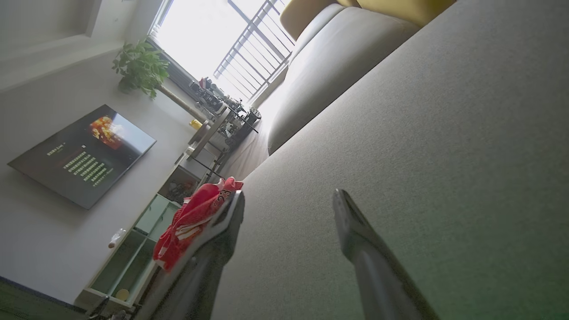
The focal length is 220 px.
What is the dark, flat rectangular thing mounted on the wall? It is a television screen.
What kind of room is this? A living room
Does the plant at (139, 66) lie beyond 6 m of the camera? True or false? False
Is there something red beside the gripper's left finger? Yes, there is a red item with white markings beside the left finger.
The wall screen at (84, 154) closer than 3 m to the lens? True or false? True
